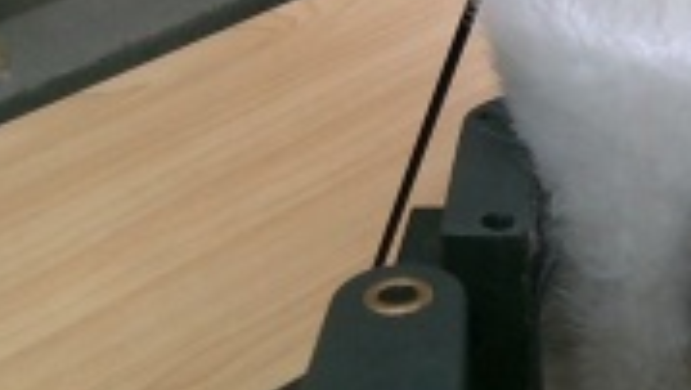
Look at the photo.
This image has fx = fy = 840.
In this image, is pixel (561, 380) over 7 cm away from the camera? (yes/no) yes
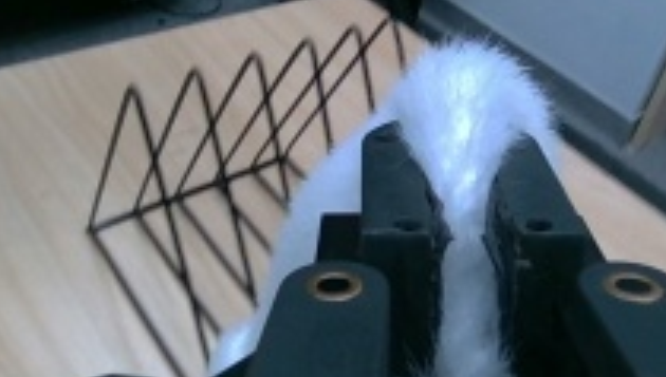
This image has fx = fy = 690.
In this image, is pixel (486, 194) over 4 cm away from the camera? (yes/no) yes
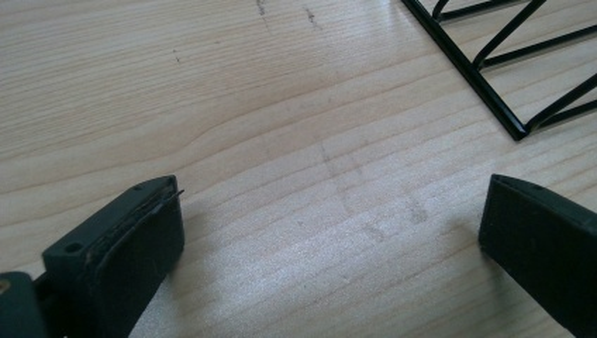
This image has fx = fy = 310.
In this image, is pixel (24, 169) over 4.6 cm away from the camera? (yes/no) yes
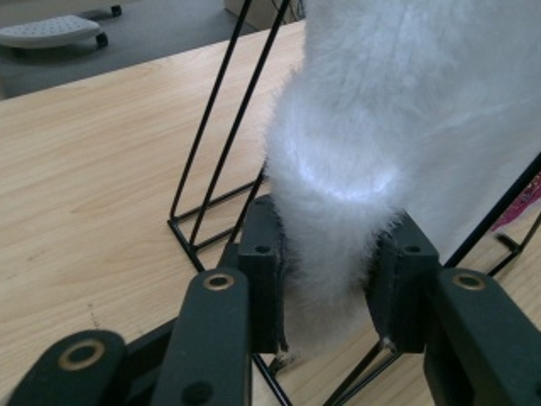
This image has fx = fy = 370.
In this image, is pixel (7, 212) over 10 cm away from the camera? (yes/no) yes
